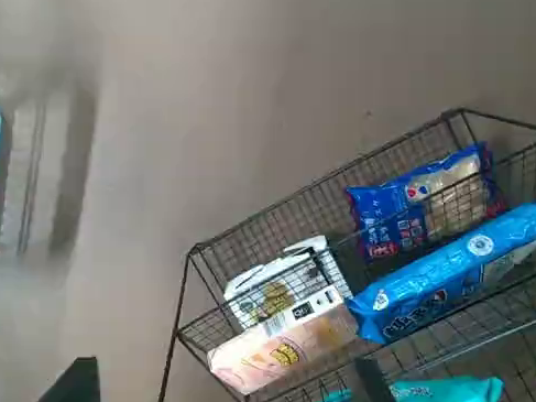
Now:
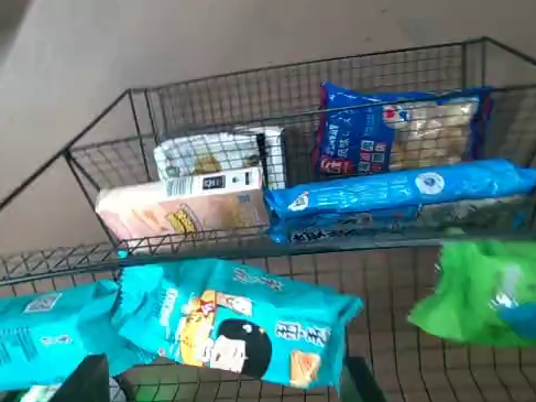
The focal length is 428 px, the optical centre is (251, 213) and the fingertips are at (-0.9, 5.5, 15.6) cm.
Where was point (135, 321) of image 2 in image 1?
out of view
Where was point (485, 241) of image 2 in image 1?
out of view
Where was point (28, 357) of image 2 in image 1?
out of view
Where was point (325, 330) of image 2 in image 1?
out of view
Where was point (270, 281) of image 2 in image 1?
[418, 389]
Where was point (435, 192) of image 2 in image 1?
[488, 251]
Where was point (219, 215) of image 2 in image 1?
[315, 335]
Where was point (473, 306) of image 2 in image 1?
out of view
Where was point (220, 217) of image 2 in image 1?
[316, 336]
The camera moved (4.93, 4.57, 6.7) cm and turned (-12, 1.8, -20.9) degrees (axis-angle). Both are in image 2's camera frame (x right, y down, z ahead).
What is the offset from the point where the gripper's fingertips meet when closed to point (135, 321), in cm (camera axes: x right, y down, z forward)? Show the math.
In image 1: out of view, so can't triangulate
Depth by eye ~ 21.7 cm
Right of the camera = (x - centre x) * depth / focal length = (135 - 251) * 21.7 / 428 = -5.9 cm
Down from the camera = (y - centre y) * depth / focal length = (321 - 213) * 21.7 / 428 = 5.5 cm
From the fingertips = (right, down, depth) - fingertips = (-5.9, 5.5, 21.7) - (-0.9, 5.5, 15.6) = (-5.0, 0.0, 6.1) cm
Between the fingers? no
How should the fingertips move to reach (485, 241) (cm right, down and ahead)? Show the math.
In image 1: out of view, so can't triangulate
Depth by eye ~ 17.7 cm
Right of the camera = (x - centre x) * depth / focal length = (485 - 251) * 17.7 / 428 = 9.7 cm
Down from the camera = (y - centre y) * depth / focal length = (241 - 213) * 17.7 / 428 = 1.2 cm
From the fingertips = (right, down, depth) - fingertips = (9.7, 1.2, 17.7) - (-0.9, 5.5, 15.6) = (10.6, -4.3, 2.1) cm
Between the fingers? no
